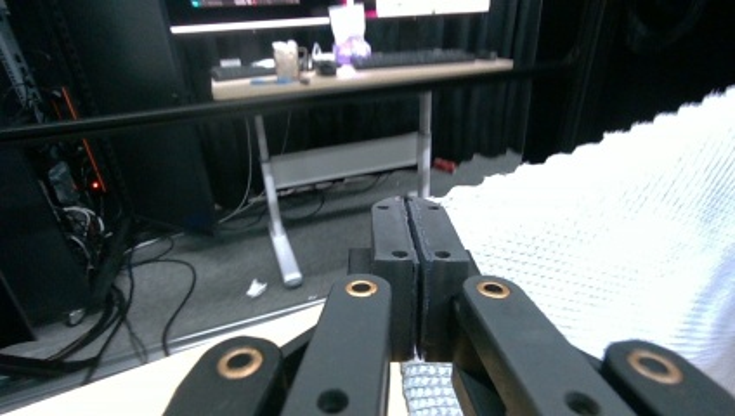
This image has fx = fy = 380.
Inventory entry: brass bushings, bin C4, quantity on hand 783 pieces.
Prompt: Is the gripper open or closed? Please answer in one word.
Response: Closed

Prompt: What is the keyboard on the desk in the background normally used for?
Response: It is normally used for typing text and commands into a computer.

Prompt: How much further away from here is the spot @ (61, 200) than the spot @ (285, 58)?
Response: 1.1ft.

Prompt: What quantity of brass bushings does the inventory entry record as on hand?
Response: The inventory entry records 783 pieces on hand.

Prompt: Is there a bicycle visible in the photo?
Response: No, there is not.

